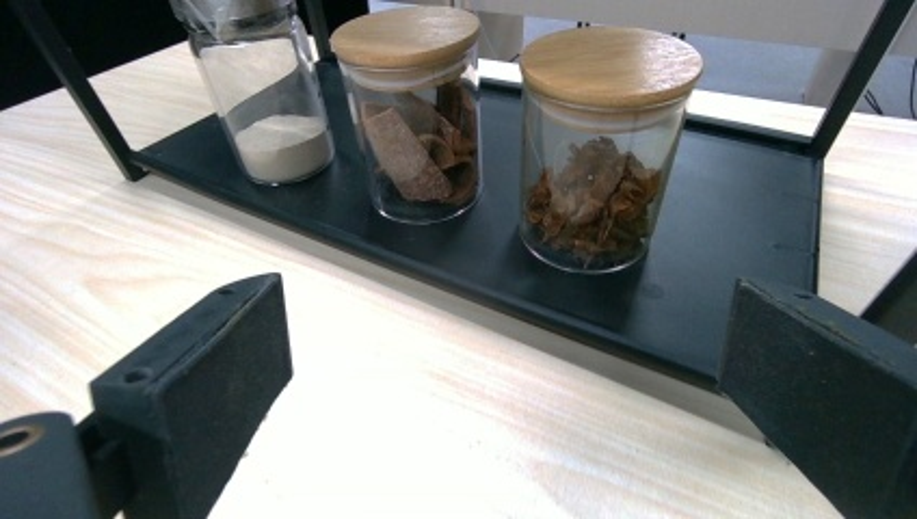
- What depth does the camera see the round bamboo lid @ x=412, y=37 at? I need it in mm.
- 202 millimetres
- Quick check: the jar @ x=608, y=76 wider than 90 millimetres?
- No
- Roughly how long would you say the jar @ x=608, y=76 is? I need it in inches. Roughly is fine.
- 4 inches
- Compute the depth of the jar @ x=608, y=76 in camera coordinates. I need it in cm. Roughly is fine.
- 17 centimetres
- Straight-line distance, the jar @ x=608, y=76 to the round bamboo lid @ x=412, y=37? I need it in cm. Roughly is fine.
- 9 centimetres
